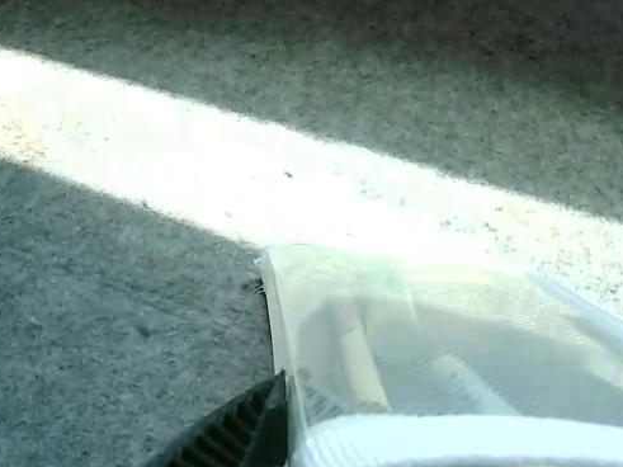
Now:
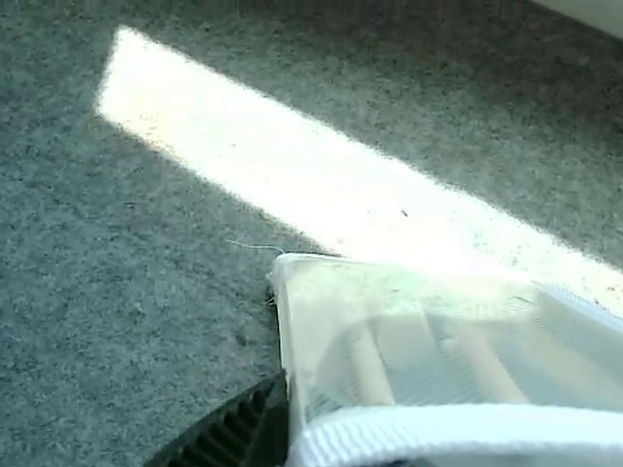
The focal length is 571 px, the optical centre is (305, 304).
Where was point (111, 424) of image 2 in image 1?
[25, 442]
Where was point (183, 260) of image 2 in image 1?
[72, 265]
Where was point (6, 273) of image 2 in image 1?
out of view
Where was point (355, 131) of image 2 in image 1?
[227, 101]
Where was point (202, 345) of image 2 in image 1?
[105, 345]
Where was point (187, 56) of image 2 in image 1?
[42, 57]
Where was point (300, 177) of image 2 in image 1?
[178, 158]
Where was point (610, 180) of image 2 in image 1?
[484, 104]
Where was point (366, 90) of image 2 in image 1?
[231, 59]
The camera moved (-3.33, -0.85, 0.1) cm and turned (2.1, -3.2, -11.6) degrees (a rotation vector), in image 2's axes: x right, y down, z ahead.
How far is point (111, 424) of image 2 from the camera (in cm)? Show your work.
In image 1: (25, 442)
Lens distortion: small
Corrected for the turn = (25, 442) rotated by (-2.1, 3.2, 11.6) degrees = (38, 405)
Disparity in x = 38 − 111 = -73 px
Pixels from centre = 38 − 305 = -267 px
Depth = (focal length × move right − pixels from centre × move ahead) / disparity = (571 × (-3.33) − (-267) × 0.1) / (-73) = (-1901.43 − (-26.7)) / (-73) = -1874.73 / (-73) = 25.7 cm
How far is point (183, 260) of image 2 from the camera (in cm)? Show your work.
In image 1: (72, 265)
Lens distortion: small
Corrected for the turn = (72, 265) rotated by (-2.1, 3.2, 11.6) degrees = (119, 245)
Disparity in x = 119 − 183 = -64 px
Pixels from centre = 119 − 305 = -186 px
Depth = (focal length × move right − pixels from centre × move ahead) / disparity = (571 × (-3.33) − (-186) × 0.1) / (-64) = (-1901.43 − (-18.6)) / (-64) = -1882.83 / (-64) = 29.4 cm
